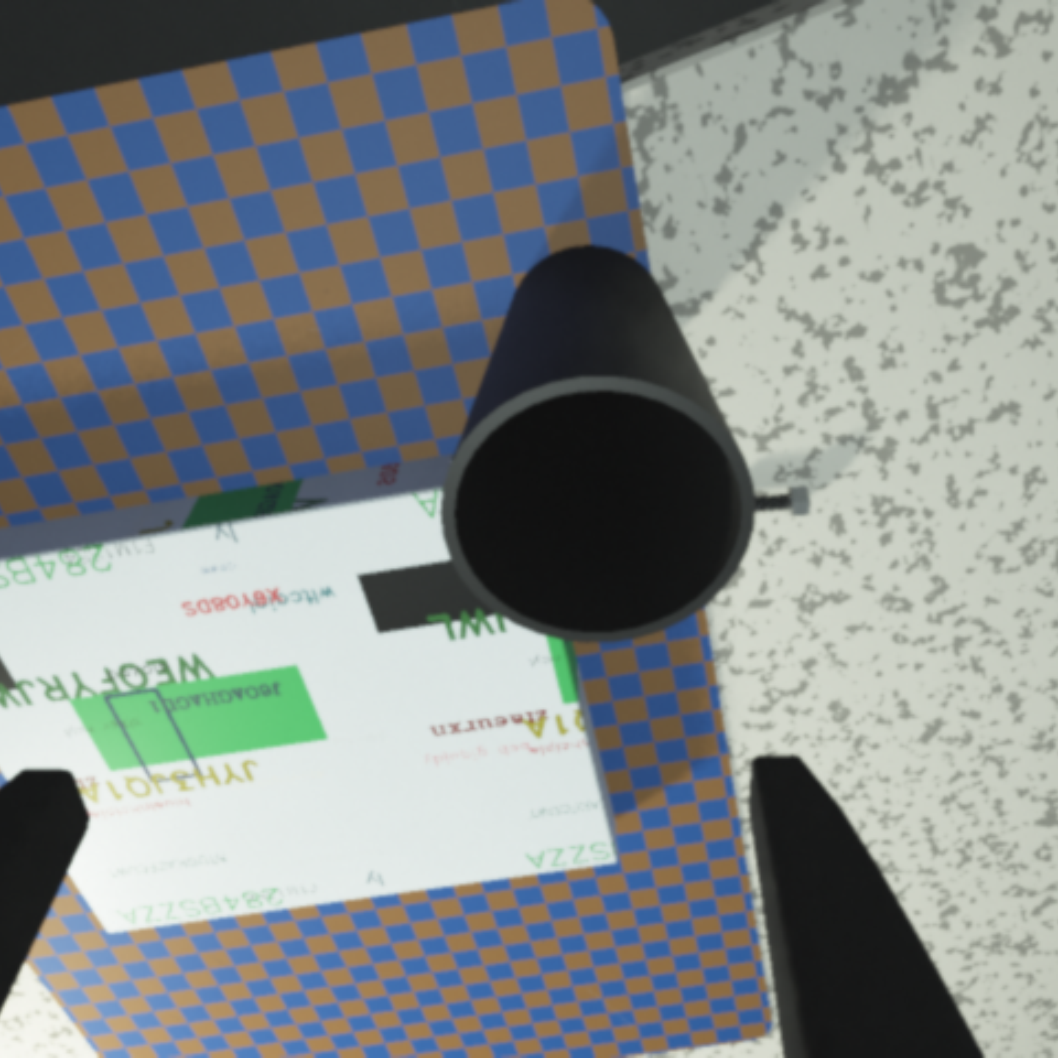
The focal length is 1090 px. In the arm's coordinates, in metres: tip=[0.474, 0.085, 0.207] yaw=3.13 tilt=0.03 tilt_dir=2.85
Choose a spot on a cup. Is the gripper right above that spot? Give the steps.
Cup: pixel (596, 468)
Spot straight below the gripper: (504, 197)
Offset right in the picture ≈ 0.023 m
Offset up in the picture ≈ -0.063 m
Picture right, in the arm's axes = (cos(yaw), sin(yaw)) = (cos(3.13), sin(3.13)) = (-1.000, 0.012)
Picture up, in the arm's axes = (-sin(yaw), cos(yaw)) = (-0.012, -1.000)
Move = offset right × picture right + offset up × picture up = 0.023 × (-1.000, 0.012) + (-0.063) × (-0.012, -1.000) = (-0.022, 0.063) m
Goal = tip + move = (0.474, 0.085) + (-0.022, 0.063) = (0.452, 0.148) m
Distance to move = √((-0.022)² + 0.063²) = 0.067 m
Lined up (within 0.02 m)? 0.067 ≥ 0.02, so no
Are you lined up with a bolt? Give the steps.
Bolt: pixel (787, 501)
Spot straight below the gripper: (504, 197)
Offset right in the picture ≈ 0.085 m
Offset up in the picture ≈ -0.101 m
Picture right, in the arm's axes = (cos(yaw), sin(yaw)) = (cos(3.13), sin(3.13)) = (-1.000, 0.012)
Picture up, in the arm's axes = (-sin(yaw), cos(yaw)) = (-0.012, -1.000)
Move = offset right × picture right + offset up × picture up = 0.085 × (-1.000, 0.012) + (-0.101) × (-0.012, -1.000) = (-0.084, 0.102) m
Goal = tip + move = (0.474, 0.085) + (-0.084, 0.102) = (0.390, 0.187) m
Distance to move = √((-0.084)² + 0.102²) = 0.132 m
Lined up (within 0.02 m)? 0.132 ≥ 0.02, so no
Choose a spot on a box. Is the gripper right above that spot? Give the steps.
Box: pixel (265, 695)
Spot straight below the gripper: (504, 197)
Offset right in the picture ≈ -0.093 m
Offset up in the picture ≈ -0.160 m
Picture right, in the arm's axes = (cos(yaw), sin(yaw)) = (cos(3.13), sin(3.13)) = (-1.000, 0.012)
Picture up, in the arm's axes = (-sin(yaw), cos(yaw)) = (-0.012, -1.000)
Move = offset right × picture right + offset up × picture up = -0.093 × (-1.000, 0.012) + (-0.160) × (-0.012, -1.000) = (0.095, 0.159) m
Goal = tip + move = (0.474, 0.085) + (0.095, 0.159) = (0.569, 0.244) m
Distance to move = √(0.095² + 0.159²) = 0.185 m
Lined up (within 0.02 m)? 0.185 ≥ 0.02, so no
